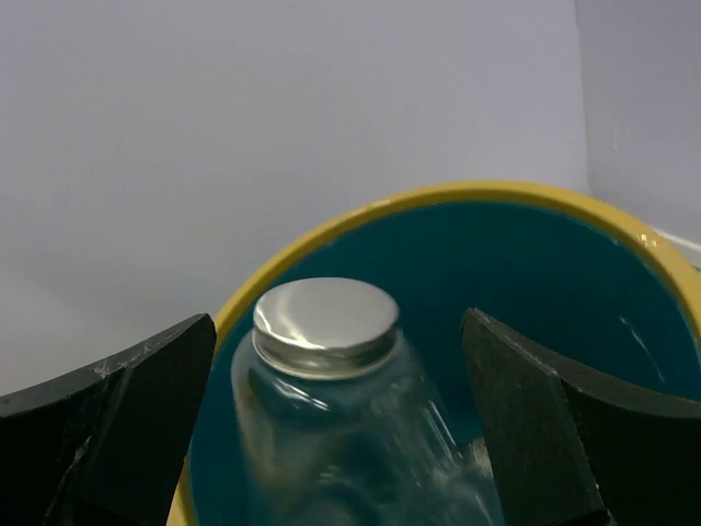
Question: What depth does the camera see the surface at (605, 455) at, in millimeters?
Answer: 65 millimeters from the camera.

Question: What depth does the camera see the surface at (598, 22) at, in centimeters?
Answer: 45.1 centimeters from the camera.

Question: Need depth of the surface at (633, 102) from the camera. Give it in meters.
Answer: 0.471 meters from the camera.

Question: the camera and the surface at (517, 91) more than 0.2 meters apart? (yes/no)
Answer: Yes

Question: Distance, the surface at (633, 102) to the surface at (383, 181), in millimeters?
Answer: That's roughly 291 millimeters.

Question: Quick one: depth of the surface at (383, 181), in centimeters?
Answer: Maybe 45.7 centimeters.

